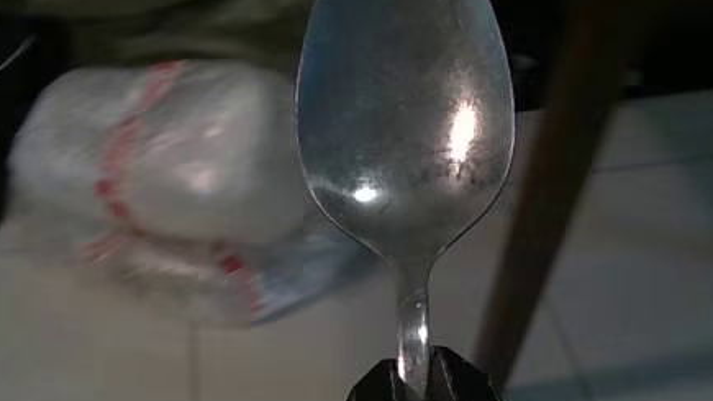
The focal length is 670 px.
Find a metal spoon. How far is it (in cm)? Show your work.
Position in the image: (405, 99)
Opposite edges: (304, 164), (508, 164)
Apparent span = 508 - 304 = 204 px
True span ≈ 4.0 cm
Distance = focal length × true span / apparent span = 670 × 4.0 / 204 = 13.1 cm
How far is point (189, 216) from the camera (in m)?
0.87
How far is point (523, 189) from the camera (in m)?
0.64
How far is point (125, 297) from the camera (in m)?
1.03
